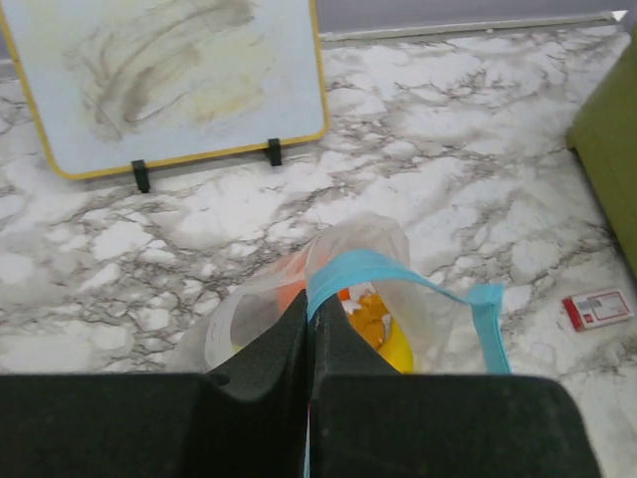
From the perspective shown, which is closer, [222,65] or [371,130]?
[222,65]

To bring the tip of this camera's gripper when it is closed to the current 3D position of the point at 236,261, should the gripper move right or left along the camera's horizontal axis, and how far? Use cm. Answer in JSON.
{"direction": "left", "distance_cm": 8.5}

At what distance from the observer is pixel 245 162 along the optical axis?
51.4cm

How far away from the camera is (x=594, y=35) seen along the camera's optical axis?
2.310 ft

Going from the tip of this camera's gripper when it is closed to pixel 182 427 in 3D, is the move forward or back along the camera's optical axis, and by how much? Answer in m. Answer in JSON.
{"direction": "back", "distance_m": 0.117}

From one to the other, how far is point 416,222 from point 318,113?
170mm

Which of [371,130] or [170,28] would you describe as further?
[371,130]

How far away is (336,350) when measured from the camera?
0.296ft

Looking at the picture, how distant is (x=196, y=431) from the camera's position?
0.033 m

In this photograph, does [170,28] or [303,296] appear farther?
[170,28]

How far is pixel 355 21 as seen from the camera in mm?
641

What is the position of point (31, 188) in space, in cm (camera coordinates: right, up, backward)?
(-30.7, 5.4, -47.1)

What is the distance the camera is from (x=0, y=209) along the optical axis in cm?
45.6

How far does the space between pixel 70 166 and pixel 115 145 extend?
5.0cm

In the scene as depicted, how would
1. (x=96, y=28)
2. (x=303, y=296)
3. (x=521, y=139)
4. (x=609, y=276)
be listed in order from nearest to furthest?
(x=303, y=296), (x=96, y=28), (x=609, y=276), (x=521, y=139)

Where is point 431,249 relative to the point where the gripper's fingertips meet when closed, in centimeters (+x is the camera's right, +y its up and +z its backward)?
(13.0, 0.8, -33.7)

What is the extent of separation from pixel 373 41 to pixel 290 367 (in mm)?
646

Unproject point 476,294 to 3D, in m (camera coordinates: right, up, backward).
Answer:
(0.174, -0.061, -0.465)

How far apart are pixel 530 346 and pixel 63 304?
18.60 inches

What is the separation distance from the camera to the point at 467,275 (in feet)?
1.561

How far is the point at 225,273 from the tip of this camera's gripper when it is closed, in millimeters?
315

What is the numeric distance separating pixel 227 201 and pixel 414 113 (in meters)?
0.280

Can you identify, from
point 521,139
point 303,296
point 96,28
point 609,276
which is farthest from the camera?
point 521,139

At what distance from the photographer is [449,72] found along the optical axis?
2.044ft

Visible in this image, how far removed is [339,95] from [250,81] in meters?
0.151

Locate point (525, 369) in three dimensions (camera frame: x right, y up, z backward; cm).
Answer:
(21.4, -13.5, -43.3)

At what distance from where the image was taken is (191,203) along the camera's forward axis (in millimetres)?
482
